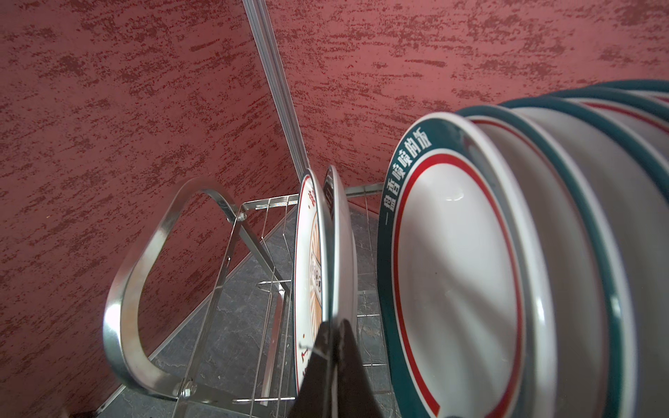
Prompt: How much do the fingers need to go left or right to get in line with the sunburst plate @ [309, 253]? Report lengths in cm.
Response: 1.7 cm left, approximately.

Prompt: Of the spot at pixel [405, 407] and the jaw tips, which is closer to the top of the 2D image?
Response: The jaw tips are nearer the top of the 2D image than the spot at pixel [405, 407].

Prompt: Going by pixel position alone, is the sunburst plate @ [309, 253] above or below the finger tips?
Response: The sunburst plate @ [309, 253] appears above the finger tips in the picture.

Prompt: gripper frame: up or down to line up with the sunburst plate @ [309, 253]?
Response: The gripper should go down.

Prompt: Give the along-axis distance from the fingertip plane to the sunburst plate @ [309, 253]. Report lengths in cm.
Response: 10.9 cm in the pointing direction.

